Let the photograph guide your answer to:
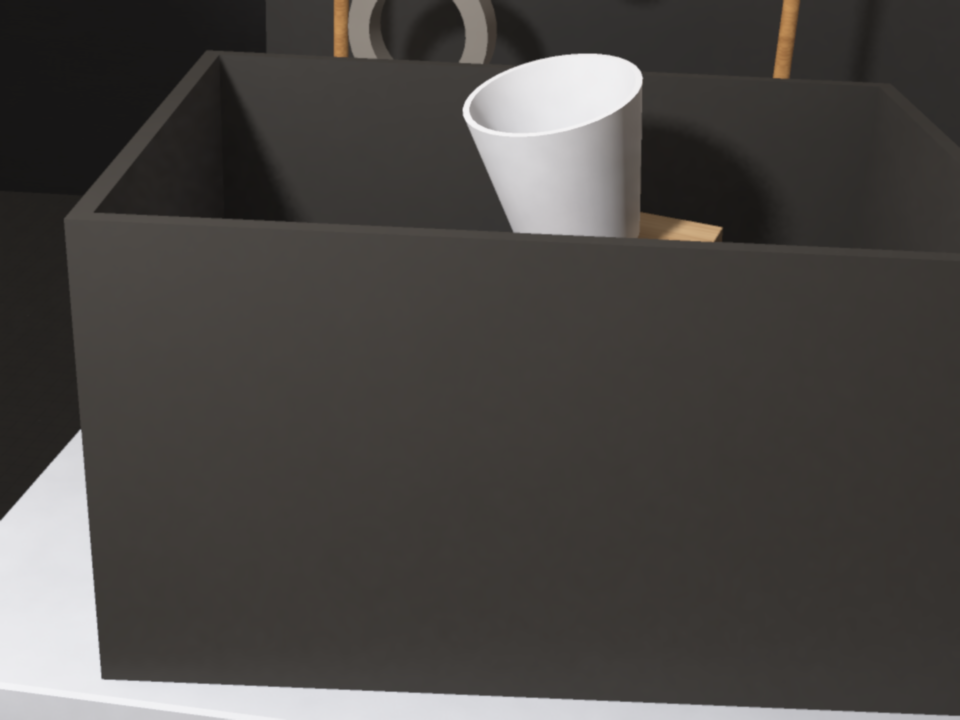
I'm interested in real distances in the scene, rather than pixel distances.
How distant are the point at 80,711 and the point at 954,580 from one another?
39.1 centimetres

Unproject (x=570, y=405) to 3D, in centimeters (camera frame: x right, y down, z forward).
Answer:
(3.7, 1.9, 57.6)

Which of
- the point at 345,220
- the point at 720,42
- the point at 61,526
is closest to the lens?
the point at 61,526

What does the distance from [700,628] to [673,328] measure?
0.15 metres

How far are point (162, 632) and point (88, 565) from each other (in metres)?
0.11

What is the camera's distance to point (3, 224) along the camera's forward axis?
3875 mm

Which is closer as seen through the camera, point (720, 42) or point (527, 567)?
point (527, 567)

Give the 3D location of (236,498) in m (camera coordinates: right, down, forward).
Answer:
(-0.103, 0.059, 0.596)

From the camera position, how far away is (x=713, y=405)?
576 mm

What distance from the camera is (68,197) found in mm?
4108

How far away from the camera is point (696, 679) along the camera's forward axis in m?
0.63

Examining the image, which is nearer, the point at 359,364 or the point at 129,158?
the point at 359,364

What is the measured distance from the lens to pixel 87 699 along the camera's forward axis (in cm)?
62.6

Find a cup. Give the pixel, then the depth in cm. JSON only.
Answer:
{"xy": [569, 161], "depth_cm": 66.5}

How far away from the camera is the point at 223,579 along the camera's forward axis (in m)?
0.61

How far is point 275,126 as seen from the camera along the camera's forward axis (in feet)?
2.71

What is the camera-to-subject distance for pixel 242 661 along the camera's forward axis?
2.071 feet

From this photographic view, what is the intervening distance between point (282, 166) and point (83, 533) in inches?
9.64
